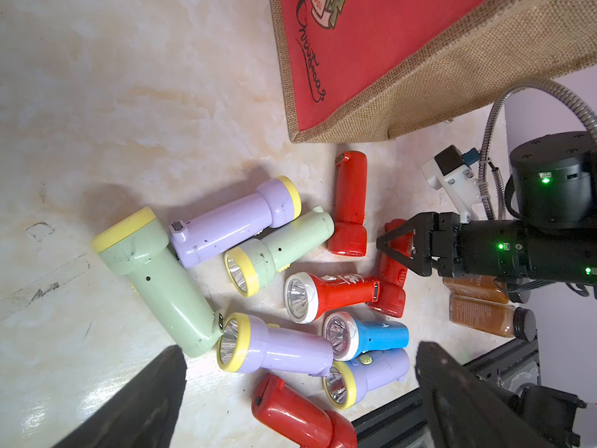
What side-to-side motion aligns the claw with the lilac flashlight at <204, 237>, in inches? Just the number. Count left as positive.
3.1
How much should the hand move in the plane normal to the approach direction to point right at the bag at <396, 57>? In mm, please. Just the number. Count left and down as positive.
(-74, -96)
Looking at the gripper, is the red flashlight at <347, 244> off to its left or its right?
right
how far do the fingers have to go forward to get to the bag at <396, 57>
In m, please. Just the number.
0.164
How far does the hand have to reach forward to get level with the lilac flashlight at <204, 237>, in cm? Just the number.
12.8
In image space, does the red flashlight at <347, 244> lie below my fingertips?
No
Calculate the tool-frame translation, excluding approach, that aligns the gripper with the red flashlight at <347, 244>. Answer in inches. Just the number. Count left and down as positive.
(-2.2, 3.1)
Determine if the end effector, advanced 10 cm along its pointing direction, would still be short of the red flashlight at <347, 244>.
Yes
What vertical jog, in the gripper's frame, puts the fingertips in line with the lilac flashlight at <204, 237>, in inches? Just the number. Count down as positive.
1.2
